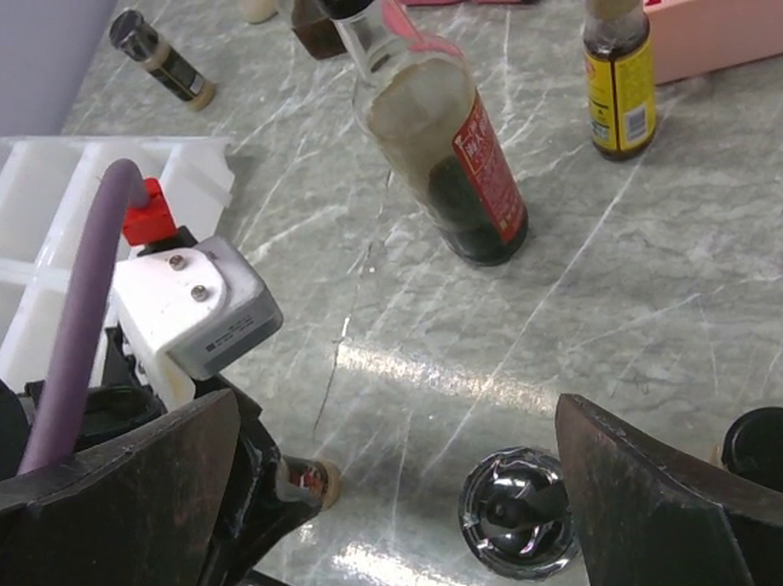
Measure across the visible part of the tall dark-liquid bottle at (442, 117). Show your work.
True size ~ 5.8 cm
Opposite edges: (378, 144), (481, 102)
Size in the image = sqrt((481 - 378)**2 + (144 - 102)**2) = 111 px
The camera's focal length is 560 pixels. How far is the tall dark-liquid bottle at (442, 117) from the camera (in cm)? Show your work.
Depth = focal length * true size / size in the image = 560 * 5.8 / 111 = 29.3 cm
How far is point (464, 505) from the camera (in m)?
0.276
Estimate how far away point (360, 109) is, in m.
0.289
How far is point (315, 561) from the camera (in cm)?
41.5
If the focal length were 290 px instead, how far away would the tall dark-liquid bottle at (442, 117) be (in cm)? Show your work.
Depth = focal length * true size / size in the image = 290 * 5.8 / 111 = 15.2 cm
